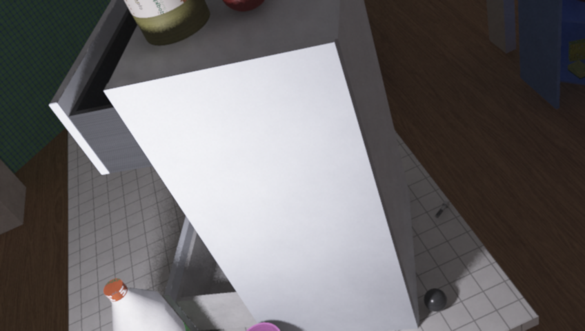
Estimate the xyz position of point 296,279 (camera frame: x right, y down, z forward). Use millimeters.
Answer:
(6, 181, 906)

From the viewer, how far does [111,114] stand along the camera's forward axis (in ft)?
2.34

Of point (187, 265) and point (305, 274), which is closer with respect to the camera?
point (305, 274)

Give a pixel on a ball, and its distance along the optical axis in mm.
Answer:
(435, 300), 970 mm

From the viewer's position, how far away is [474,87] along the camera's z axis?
265.4cm

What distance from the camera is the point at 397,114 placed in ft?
8.80

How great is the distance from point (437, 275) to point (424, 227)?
115 mm

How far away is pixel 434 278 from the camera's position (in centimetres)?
104.2

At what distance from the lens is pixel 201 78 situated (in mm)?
635

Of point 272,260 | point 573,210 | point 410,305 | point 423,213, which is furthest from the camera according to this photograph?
point 573,210

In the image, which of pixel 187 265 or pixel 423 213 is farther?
pixel 423 213

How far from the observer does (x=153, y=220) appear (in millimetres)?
1377

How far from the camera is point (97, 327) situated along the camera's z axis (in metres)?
1.20

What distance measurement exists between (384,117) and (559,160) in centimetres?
156.2

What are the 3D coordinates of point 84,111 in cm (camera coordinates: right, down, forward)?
(-26.2, -6.8, 72.0)

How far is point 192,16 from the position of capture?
682mm

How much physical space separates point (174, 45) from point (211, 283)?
24.12 inches

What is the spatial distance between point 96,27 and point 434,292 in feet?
2.26
